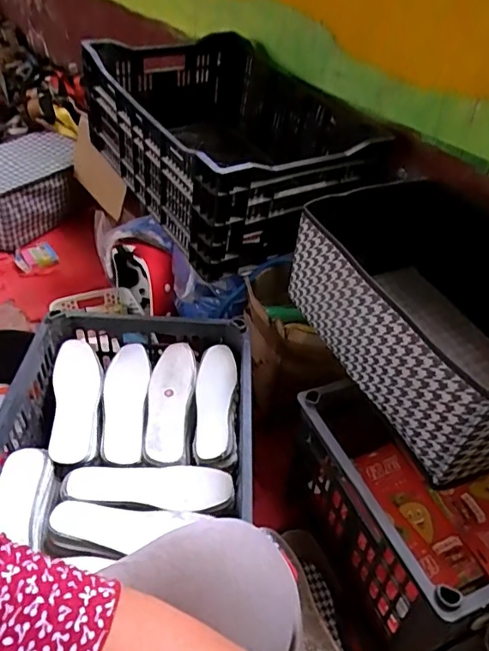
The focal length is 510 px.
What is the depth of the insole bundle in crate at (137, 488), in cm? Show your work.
Endpoints: (62, 484), (235, 492)
Real size ≈ 23.7 cm
Apparent size = √((235 - 62)² + (492 - 484)²) = 173 px
Depth = focal length · real size / apparent size = 510 · 23.7 / 173 = 69.9 cm
